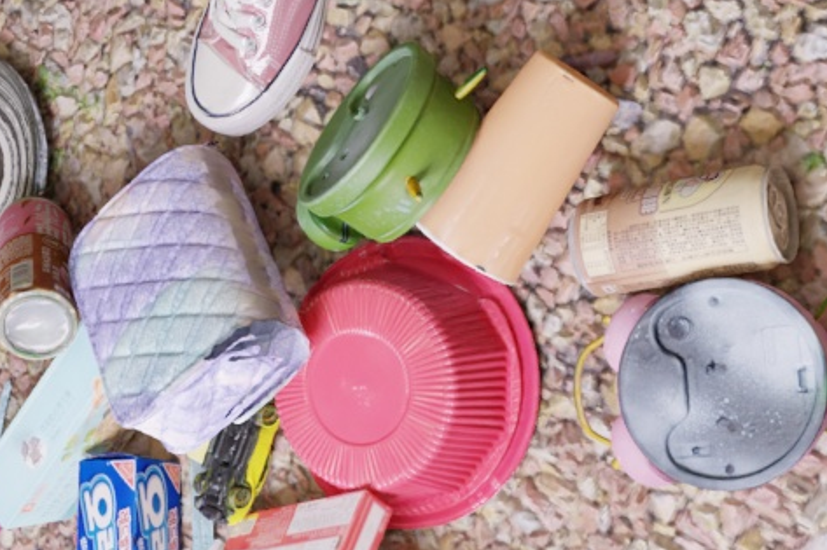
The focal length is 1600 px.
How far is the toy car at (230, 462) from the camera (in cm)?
110.8
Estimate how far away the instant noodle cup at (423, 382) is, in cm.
102.4
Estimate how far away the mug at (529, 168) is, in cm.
95.5
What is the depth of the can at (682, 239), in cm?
90.5
